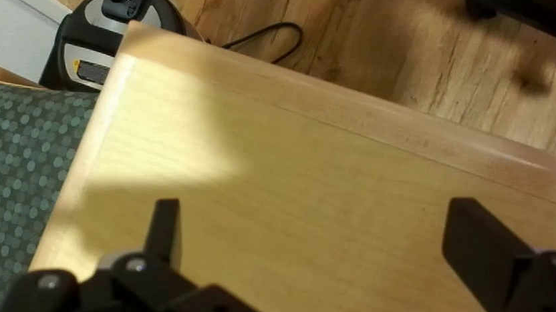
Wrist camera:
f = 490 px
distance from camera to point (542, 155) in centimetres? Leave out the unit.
25.8
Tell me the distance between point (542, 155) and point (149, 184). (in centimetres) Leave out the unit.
21.4
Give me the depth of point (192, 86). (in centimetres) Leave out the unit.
30.2
